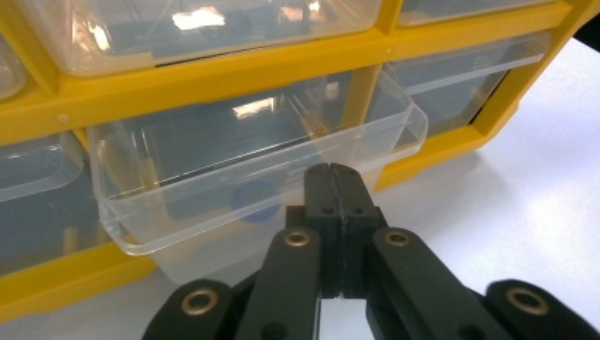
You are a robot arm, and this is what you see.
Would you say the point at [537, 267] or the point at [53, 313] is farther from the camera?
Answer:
The point at [537, 267]
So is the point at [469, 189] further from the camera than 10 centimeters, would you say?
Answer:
Yes
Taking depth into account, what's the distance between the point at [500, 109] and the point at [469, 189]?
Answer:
6.1 centimeters
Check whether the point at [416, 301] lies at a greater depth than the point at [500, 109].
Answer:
No
